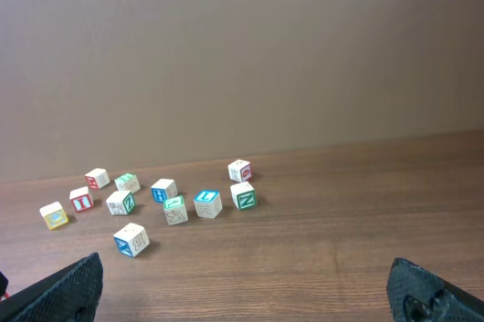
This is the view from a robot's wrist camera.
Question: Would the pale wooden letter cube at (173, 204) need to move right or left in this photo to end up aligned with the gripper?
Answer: Right.

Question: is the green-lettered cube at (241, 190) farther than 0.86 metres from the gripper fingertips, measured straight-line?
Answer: No.

